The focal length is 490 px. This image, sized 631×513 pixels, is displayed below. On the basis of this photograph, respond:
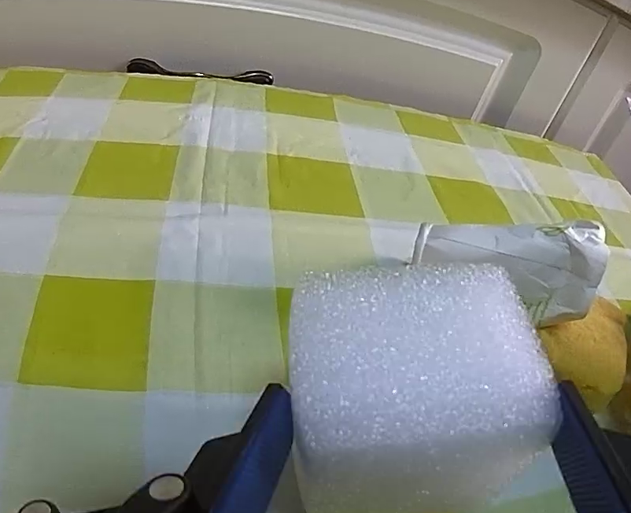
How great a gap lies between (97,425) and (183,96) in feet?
0.84

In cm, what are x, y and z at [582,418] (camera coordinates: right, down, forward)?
(5.6, 3.5, 8.9)

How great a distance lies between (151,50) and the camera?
0.37 metres

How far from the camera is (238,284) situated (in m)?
0.23

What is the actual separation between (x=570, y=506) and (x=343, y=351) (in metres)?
0.14

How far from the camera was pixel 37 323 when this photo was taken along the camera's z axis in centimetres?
18.5

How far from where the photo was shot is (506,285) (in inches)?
5.02

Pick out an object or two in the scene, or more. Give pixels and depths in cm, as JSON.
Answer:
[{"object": "green-checked table", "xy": [31, 242], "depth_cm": 21.5}, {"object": "white foam block", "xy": [420, 376], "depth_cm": 10.6}]

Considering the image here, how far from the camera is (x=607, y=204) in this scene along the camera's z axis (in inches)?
15.27

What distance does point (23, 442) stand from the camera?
148mm

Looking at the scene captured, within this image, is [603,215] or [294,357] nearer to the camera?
[294,357]

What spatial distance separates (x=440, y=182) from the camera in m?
0.33

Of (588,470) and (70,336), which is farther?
(70,336)

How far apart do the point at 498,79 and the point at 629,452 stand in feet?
1.43

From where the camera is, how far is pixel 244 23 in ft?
1.22

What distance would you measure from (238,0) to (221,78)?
6.6 centimetres

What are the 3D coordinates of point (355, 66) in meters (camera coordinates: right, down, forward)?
(0.030, -0.169, 0.410)

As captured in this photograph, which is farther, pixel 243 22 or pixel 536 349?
pixel 243 22
